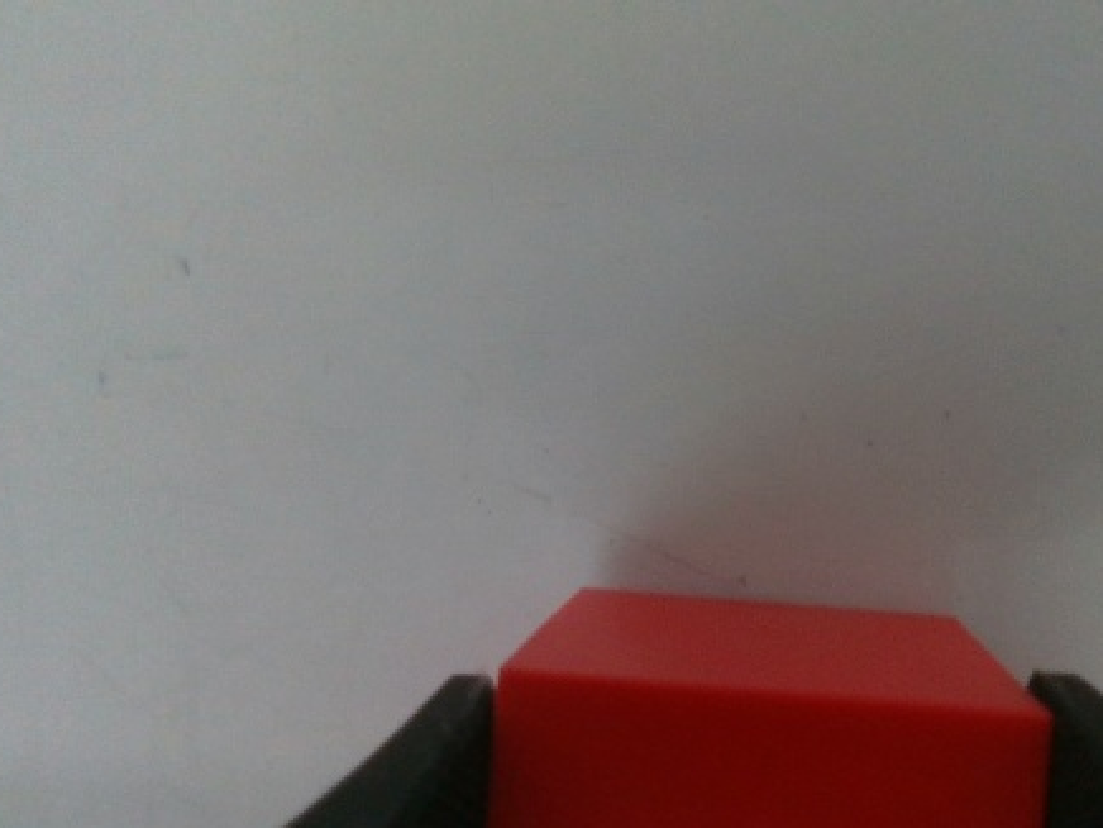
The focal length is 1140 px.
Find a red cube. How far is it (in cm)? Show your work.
Position in the image: (767, 758)
Endpoints: (494, 750), (1048, 750)
Size in pixels = 1048 − 494 = 554 px
True size ≈ 5.2 cm
Depth = focal length × true size / size in pixels = 1140 × 5.2 / 554 = 10.7 cm
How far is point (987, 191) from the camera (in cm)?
15.2
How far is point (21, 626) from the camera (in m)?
0.167
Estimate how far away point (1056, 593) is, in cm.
15.4
